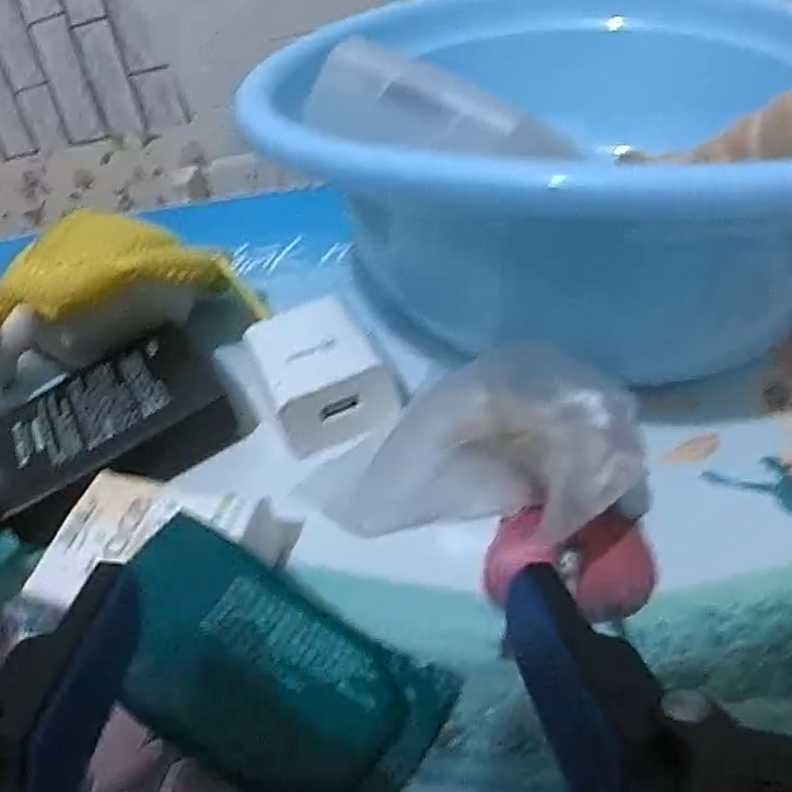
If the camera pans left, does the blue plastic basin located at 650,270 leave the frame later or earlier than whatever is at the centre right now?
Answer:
Earlier
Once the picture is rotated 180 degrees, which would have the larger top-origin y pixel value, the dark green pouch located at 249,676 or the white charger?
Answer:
The white charger
